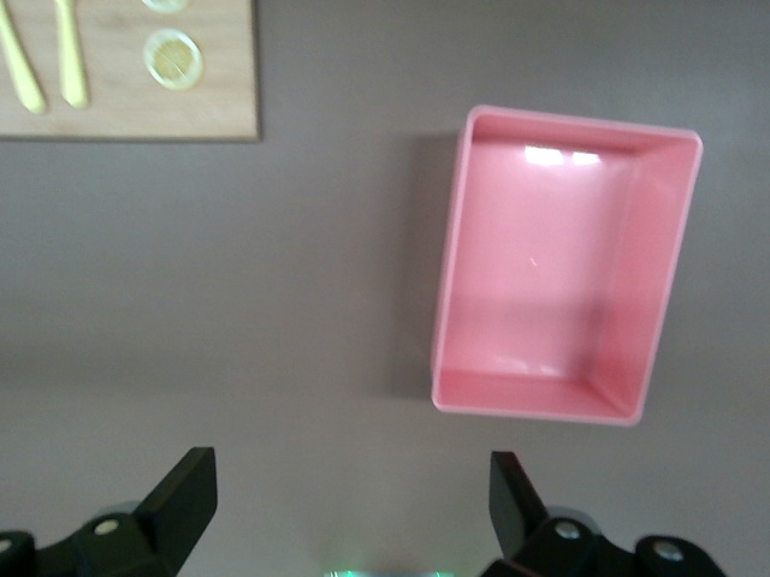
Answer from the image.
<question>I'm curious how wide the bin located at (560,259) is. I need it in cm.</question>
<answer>24.6 centimetres.</answer>
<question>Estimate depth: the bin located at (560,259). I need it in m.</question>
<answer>0.585 metres.</answer>
